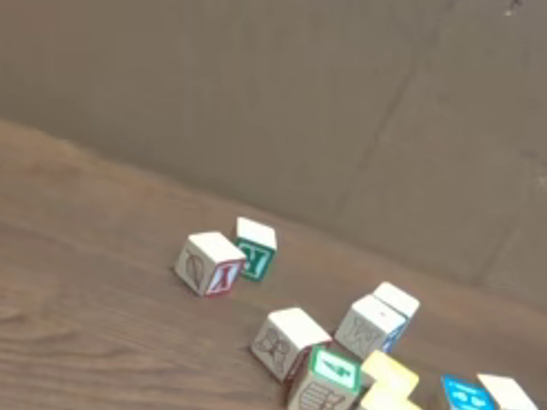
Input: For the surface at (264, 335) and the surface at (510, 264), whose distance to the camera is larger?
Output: the surface at (510, 264)
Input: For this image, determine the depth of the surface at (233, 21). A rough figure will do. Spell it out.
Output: fifty-nine centimetres
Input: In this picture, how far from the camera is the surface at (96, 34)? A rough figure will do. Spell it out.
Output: sixty centimetres
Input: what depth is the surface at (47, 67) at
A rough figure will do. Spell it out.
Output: sixty-one centimetres
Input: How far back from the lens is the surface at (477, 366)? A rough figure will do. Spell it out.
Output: fifty-five centimetres
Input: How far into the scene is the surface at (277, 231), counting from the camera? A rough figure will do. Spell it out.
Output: sixty-two centimetres
